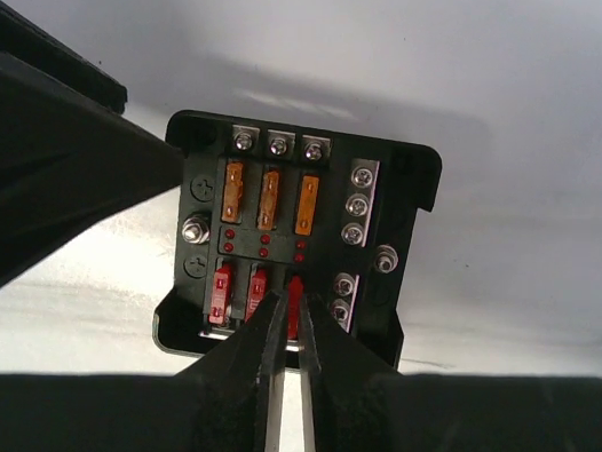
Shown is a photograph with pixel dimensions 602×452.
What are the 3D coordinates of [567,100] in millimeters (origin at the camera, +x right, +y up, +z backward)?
(96, 45, -163)

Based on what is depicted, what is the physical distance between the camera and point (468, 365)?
0.188 m

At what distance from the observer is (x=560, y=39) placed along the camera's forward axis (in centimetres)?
15.8

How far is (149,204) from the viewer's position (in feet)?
0.588

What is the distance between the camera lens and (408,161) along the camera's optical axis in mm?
142

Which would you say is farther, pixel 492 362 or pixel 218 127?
pixel 492 362

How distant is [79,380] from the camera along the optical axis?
33 mm

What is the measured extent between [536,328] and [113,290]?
17.7cm

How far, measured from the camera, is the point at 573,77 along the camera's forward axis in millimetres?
161

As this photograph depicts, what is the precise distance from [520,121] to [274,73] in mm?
91

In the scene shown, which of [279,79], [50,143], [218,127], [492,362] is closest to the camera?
[50,143]

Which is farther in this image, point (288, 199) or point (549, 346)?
point (549, 346)

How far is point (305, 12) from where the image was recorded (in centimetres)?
16.0

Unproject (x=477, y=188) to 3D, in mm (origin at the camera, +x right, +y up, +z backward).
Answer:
(67, 14, -171)

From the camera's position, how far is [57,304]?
19.2 centimetres

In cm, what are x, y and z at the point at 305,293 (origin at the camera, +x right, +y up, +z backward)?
(0.1, -2.3, -15.2)

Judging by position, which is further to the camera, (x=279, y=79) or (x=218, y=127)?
(x=279, y=79)

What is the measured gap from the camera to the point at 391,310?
0.516 feet

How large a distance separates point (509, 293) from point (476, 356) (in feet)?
0.100

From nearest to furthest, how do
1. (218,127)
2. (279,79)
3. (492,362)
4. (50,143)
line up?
1. (50,143)
2. (218,127)
3. (279,79)
4. (492,362)

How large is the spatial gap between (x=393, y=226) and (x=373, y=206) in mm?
12

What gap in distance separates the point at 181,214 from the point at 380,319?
0.080m
